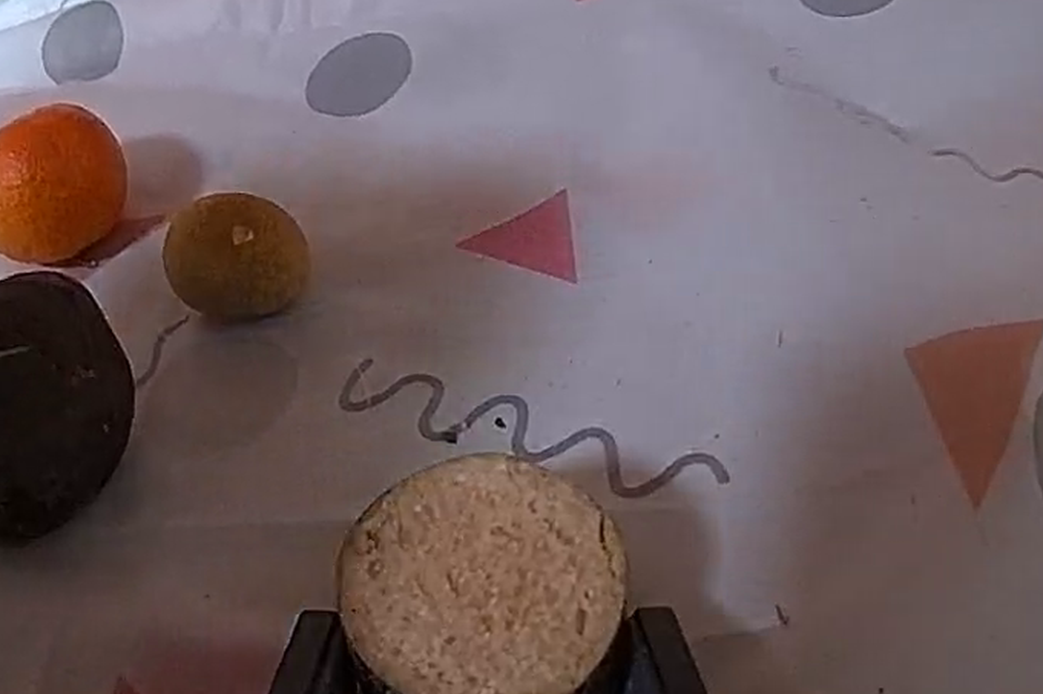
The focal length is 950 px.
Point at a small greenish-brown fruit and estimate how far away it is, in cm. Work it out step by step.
Location: (238, 255)
Edge pixels: (166, 276), (306, 237)
Apparent span = √((306 − 166)² + (276 − 237)²) = 145 px
True span ≈ 2.9 cm
Depth = focal length × true span ÷ apparent span = 950 × 2.9 ÷ 145 = 19.0 cm
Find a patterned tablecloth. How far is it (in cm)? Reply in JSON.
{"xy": [967, 236], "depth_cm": 17.2}
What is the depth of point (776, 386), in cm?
15.3
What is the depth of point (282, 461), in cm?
16.0
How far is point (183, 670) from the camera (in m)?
0.132
